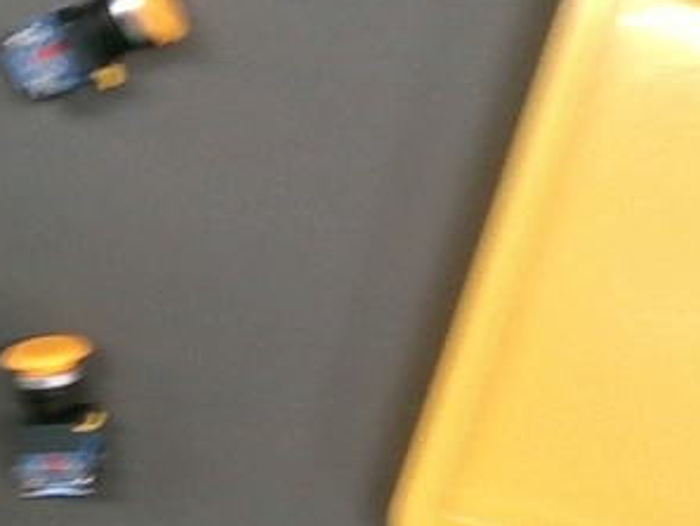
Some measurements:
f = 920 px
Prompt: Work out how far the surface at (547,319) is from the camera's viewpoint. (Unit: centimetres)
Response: The surface at (547,319) sits about 47.0 cm away.

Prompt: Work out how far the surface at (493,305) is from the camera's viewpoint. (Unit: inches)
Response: 18.1 in, roughly.

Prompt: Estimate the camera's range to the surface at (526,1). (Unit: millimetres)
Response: Roughly 446 mm.

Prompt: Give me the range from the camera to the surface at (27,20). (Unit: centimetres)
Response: Its depth is about 43.7 cm.

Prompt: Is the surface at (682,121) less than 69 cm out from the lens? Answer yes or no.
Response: yes

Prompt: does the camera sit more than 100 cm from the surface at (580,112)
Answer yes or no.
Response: no

